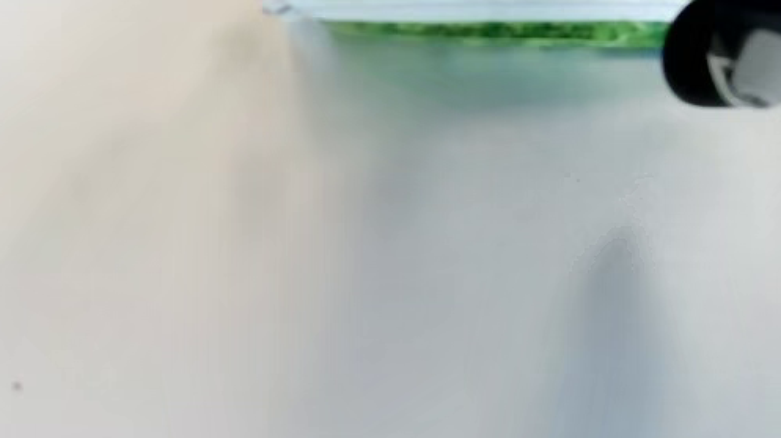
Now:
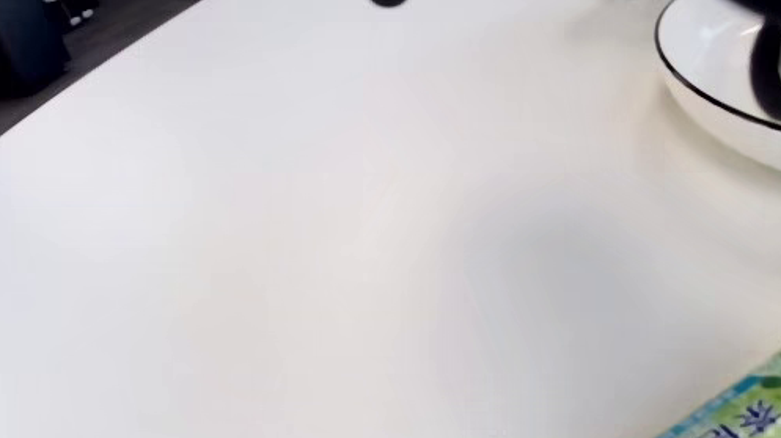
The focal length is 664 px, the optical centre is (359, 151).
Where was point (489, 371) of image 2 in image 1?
[181, 12]
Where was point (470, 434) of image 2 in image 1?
[140, 58]
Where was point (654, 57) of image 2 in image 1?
out of view
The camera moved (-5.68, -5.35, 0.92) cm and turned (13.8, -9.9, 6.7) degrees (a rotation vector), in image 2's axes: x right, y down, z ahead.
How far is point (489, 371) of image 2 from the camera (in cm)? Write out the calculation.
Match in image 1: (181, 12)
Lens distortion: too large to triangulate
Estimated depth ≈ 17.7 cm
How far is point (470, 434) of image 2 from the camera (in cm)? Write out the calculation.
Match in image 1: (140, 58)
Lens distortion: too large to triangulate
Estimated depth ≈ 16.0 cm
